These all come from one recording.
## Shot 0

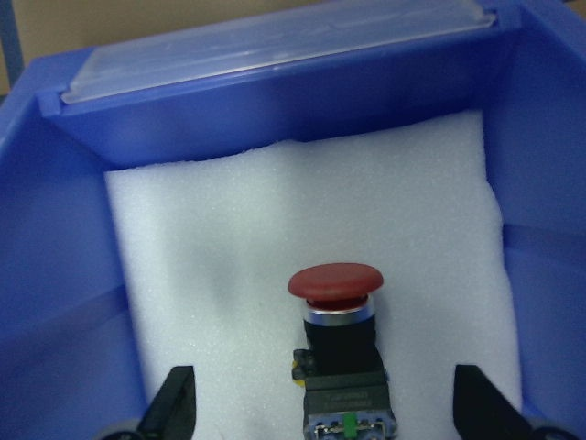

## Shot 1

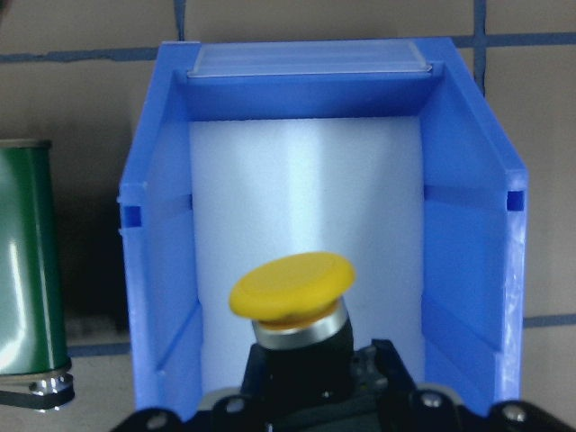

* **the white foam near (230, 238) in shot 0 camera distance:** 193 millimetres
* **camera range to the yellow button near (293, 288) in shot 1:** 137 millimetres
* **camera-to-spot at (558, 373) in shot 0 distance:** 160 millimetres
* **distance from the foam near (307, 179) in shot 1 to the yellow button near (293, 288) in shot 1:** 182 millimetres
